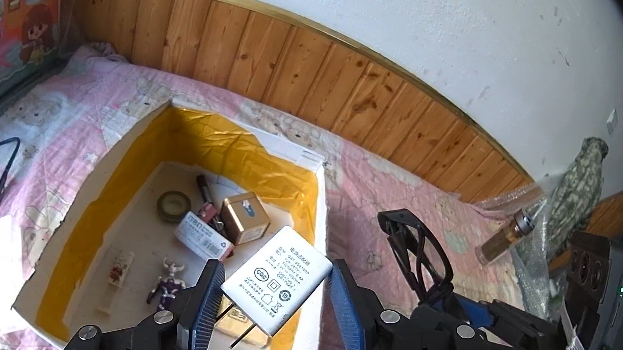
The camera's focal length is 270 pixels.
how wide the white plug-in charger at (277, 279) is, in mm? ~28mm
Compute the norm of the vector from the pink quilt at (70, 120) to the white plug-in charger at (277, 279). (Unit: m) ~0.490m
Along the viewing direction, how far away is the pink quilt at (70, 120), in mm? ~369mm
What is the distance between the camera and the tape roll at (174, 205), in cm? ~34.1cm
